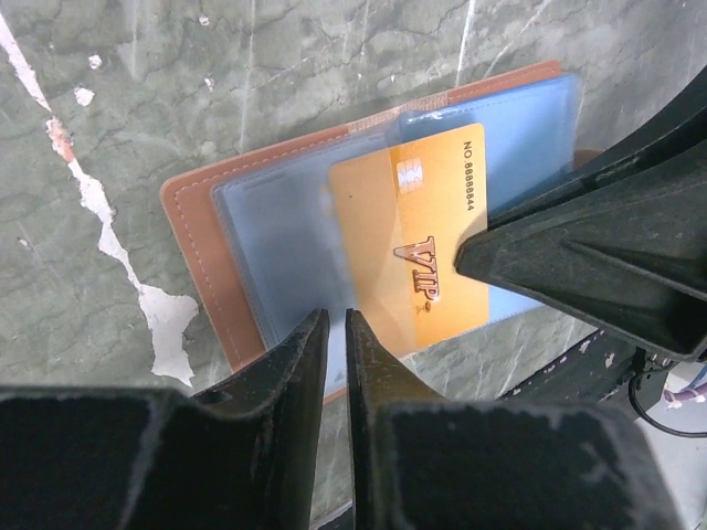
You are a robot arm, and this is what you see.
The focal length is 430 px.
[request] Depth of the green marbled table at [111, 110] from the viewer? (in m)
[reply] about 0.109m
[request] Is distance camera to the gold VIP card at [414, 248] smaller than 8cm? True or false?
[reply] false
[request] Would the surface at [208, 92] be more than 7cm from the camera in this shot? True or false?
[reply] true
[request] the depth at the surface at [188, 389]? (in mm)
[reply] about 146mm
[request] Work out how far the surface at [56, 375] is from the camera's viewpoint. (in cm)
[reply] about 12.4cm
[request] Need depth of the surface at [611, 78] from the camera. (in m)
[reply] about 0.199m
